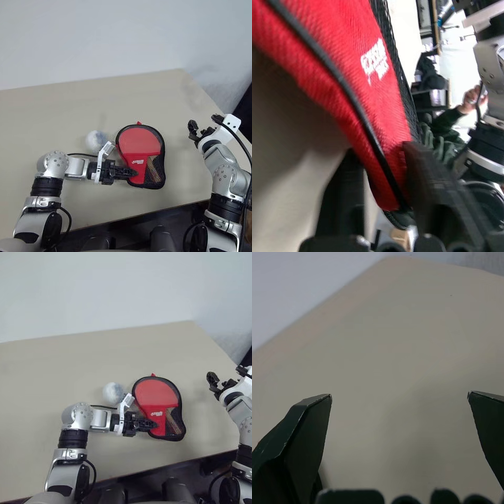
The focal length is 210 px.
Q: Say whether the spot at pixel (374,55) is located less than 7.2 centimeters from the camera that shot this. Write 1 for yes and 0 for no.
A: 0
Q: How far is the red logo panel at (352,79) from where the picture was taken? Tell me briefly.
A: About 6.7 centimeters from the camera.
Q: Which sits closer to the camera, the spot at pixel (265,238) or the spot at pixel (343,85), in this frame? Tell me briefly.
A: The spot at pixel (343,85), it seems.
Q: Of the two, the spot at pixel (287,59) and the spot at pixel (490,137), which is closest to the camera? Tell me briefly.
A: The spot at pixel (287,59), by the look of it.
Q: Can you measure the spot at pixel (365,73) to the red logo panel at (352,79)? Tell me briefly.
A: roughly 1.4 centimeters
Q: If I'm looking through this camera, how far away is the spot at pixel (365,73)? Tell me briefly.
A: Approximately 8.0 centimeters.
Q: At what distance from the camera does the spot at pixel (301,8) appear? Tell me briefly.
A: Looks like 6.1 centimeters.
